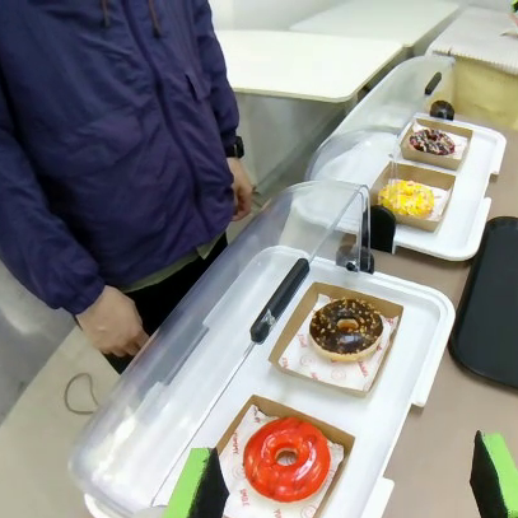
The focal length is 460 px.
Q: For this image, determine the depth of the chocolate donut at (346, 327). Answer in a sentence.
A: In camera coordinates, the chocolate donut at (346, 327) has a depth of 58.3 cm.
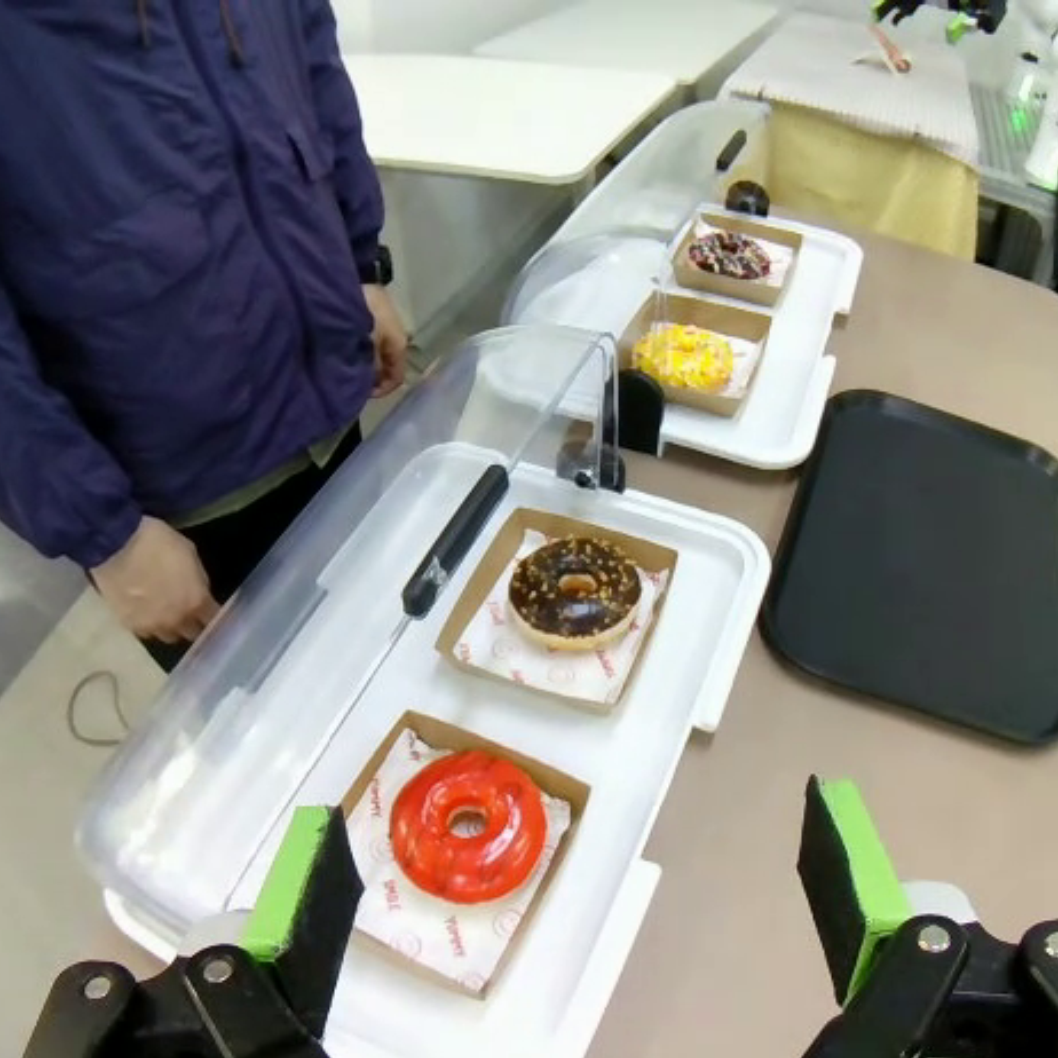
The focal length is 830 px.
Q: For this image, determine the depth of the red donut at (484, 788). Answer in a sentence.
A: In camera coordinates, the red donut at (484, 788) has a depth of 47.2 cm.
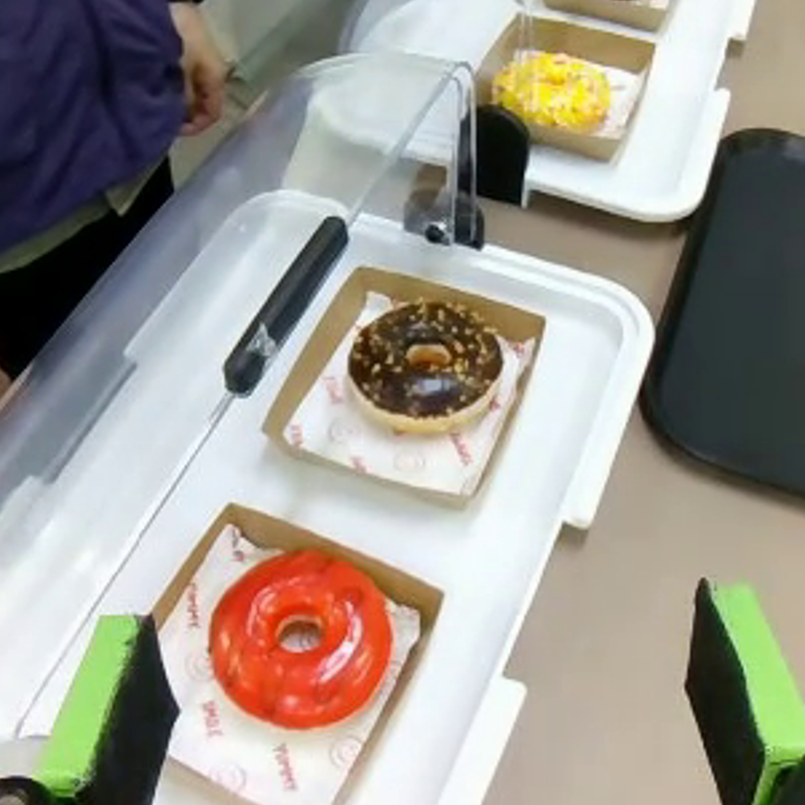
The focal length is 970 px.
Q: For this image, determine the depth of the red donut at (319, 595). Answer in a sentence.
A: In camera coordinates, the red donut at (319, 595) has a depth of 47.2 cm.
